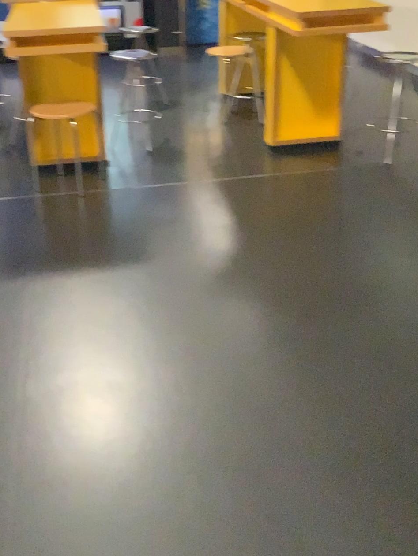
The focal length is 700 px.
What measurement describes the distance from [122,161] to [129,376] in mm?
2216

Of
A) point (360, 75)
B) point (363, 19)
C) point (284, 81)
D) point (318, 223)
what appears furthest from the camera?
point (360, 75)

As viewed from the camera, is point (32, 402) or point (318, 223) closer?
point (32, 402)

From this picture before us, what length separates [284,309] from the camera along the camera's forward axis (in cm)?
273

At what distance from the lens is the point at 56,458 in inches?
79.6

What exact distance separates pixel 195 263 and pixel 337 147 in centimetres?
177

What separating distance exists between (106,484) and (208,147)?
296 cm

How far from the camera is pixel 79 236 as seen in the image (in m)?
3.35

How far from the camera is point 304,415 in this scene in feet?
7.16

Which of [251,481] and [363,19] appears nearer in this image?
[251,481]

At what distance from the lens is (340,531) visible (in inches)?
70.9

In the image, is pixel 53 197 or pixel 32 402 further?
pixel 53 197

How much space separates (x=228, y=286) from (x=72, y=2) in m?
2.16

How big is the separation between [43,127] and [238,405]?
262 centimetres

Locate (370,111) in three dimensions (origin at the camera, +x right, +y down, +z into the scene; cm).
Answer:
(105, -109, 460)

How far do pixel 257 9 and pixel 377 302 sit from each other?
216cm

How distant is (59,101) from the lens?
13.3 feet

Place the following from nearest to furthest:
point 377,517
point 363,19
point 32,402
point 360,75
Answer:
point 377,517 < point 32,402 < point 363,19 < point 360,75

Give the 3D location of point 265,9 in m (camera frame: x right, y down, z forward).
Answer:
(0.33, -1.57, 4.03)

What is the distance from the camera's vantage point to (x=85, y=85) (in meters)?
3.92

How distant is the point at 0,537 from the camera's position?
1.77 meters

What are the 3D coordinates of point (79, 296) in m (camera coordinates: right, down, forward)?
(-0.53, 0.08, 2.85)

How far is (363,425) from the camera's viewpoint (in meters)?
2.14
